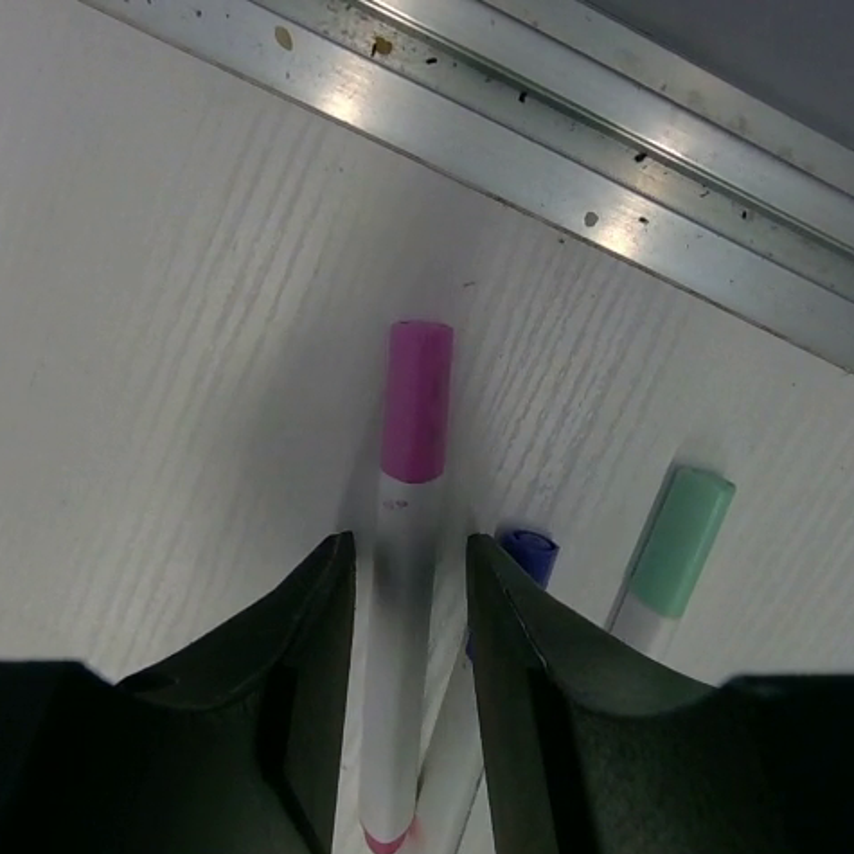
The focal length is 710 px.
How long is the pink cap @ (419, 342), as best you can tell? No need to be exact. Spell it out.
thirty-one millimetres

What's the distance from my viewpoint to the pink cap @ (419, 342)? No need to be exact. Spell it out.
one hundred thirty-five millimetres

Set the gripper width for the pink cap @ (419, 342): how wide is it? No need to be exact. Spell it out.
twelve millimetres

